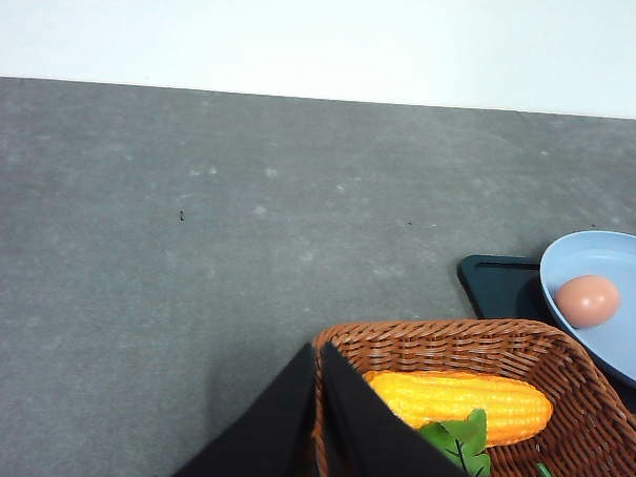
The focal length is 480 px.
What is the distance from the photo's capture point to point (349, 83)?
2.391ft

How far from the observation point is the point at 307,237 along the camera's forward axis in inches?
19.01

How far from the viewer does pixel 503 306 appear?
0.442 meters

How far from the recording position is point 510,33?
2.352 ft

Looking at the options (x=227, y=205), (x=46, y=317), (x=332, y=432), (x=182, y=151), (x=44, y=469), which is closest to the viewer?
(x=332, y=432)

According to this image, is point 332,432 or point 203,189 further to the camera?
point 203,189

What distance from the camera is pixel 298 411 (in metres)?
0.090

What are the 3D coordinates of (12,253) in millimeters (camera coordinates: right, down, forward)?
(-261, 13, 413)

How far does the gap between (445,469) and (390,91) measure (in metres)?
0.734

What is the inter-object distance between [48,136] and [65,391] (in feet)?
1.136

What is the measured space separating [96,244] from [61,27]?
35.1 cm

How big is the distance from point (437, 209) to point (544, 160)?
0.241 metres

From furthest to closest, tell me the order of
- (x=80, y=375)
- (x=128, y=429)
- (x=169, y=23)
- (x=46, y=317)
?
(x=169, y=23), (x=46, y=317), (x=80, y=375), (x=128, y=429)

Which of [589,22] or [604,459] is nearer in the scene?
[604,459]

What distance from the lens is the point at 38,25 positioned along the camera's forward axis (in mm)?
609

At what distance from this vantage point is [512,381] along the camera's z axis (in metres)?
0.319

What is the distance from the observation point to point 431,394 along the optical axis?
292 millimetres

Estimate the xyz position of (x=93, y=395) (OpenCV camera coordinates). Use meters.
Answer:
(-0.152, 0.107, 0.327)

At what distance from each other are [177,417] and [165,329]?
0.076 m

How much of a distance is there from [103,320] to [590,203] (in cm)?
58.1

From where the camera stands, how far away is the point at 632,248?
20.39 inches

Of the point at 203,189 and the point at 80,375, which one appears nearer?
the point at 80,375

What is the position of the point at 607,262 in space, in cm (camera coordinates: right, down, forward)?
(31.0, 2.5, 51.1)
